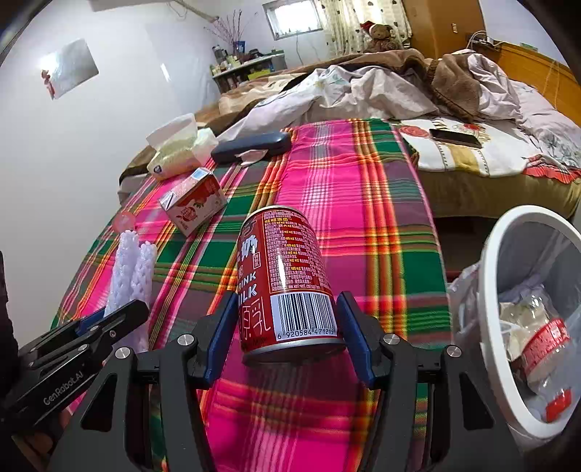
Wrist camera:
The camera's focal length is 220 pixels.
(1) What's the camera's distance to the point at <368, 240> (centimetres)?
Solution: It's roughly 18.2 centimetres from the lens.
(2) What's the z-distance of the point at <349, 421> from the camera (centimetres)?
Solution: 9.7 centimetres from the camera.
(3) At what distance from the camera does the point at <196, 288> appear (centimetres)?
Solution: The point at <196, 288> sits about 20.2 centimetres away.
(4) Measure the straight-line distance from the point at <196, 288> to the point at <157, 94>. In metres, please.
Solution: Roughly 1.899 metres.
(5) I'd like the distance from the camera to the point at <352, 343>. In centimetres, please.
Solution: 8.4 centimetres, roughly.
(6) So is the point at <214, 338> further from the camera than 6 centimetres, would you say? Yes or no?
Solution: yes
